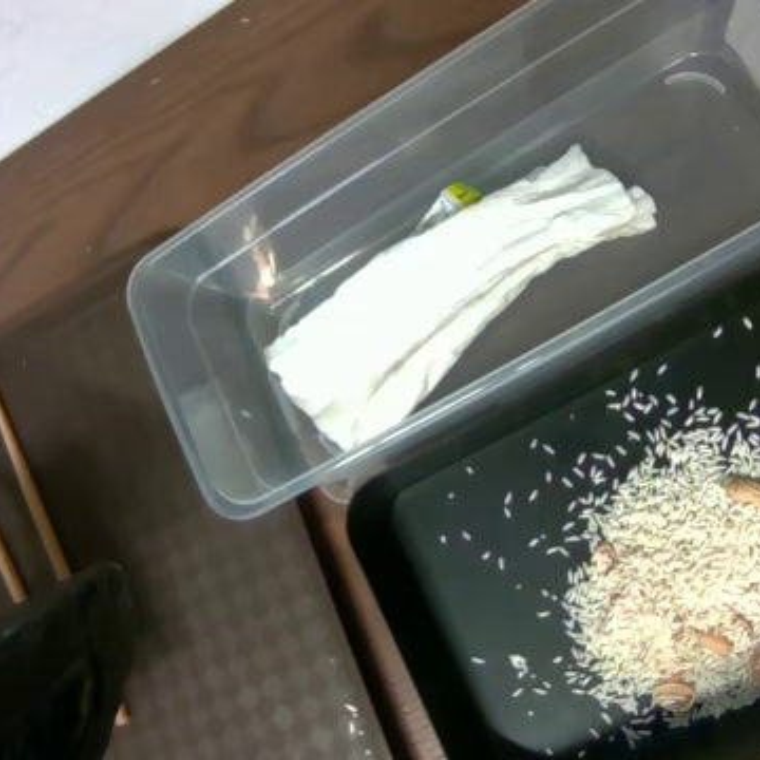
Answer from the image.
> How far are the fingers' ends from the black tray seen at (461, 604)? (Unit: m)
0.283
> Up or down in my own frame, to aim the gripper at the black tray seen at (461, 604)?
down
